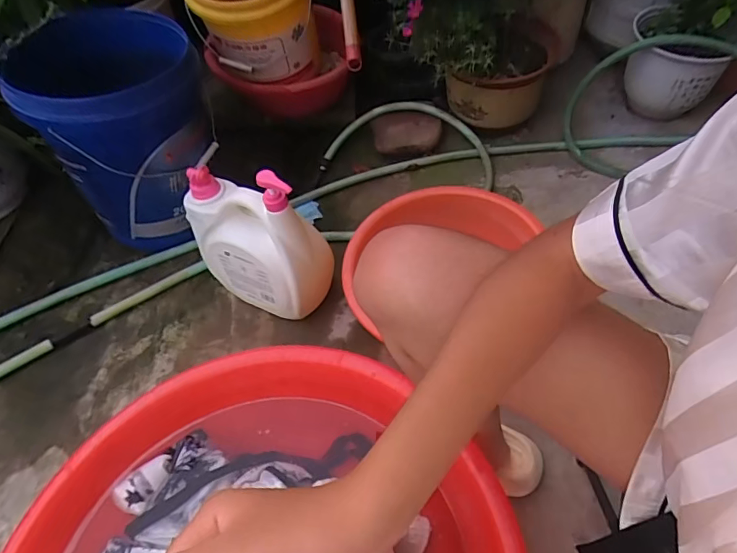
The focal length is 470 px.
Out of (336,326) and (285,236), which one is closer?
(285,236)

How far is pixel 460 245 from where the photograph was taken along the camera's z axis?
1.207ft

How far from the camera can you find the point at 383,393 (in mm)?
625

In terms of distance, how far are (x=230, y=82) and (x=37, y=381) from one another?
73.1cm

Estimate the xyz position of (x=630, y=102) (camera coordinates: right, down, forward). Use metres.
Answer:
(0.629, -0.417, 1.080)

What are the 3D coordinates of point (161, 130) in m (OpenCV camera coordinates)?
(-0.386, -0.273, 0.913)

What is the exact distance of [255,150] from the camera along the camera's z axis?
1158mm

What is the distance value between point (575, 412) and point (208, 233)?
2.173ft

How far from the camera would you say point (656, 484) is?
1.312 feet

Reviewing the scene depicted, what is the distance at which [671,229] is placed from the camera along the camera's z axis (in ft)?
0.85

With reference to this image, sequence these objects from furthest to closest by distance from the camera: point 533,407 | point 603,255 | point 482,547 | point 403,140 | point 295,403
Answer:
point 403,140 > point 295,403 > point 482,547 > point 533,407 > point 603,255

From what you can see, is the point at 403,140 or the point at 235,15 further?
the point at 403,140

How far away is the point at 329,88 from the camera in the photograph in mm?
1091

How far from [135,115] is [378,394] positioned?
64.2 centimetres

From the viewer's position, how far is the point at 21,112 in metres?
0.81

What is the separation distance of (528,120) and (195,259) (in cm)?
83.0

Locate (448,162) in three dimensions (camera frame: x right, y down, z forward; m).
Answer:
(0.191, -0.269, 1.097)

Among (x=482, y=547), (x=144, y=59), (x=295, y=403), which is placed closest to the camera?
(x=482, y=547)

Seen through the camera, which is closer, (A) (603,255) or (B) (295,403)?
(A) (603,255)

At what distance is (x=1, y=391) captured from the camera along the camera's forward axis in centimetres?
88.6

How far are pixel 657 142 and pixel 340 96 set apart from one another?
0.75 metres

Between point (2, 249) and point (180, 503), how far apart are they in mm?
771

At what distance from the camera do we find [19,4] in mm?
996
